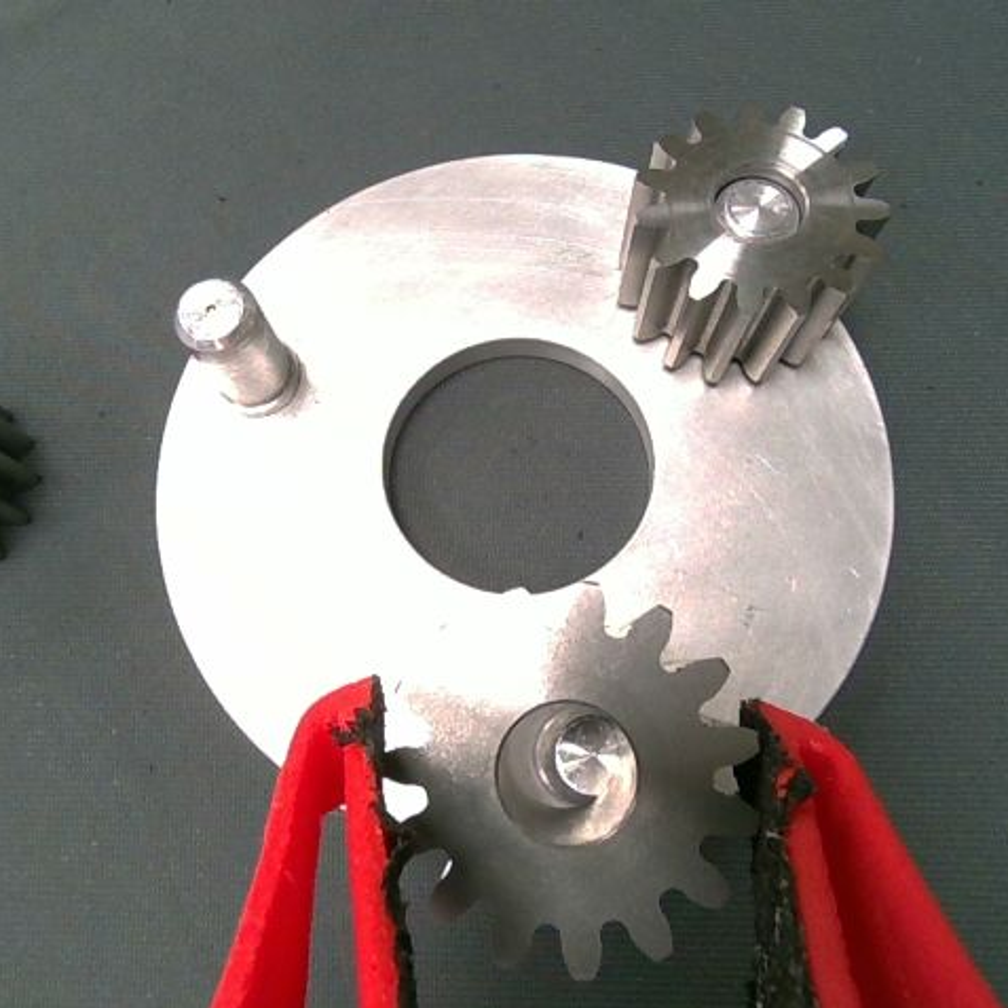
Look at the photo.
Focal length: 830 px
Estimate the gear located at x=751, y=244's real width, not how big it looks in the image. (in millimetres) No need to be exact. Format: JSON
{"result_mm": 39}

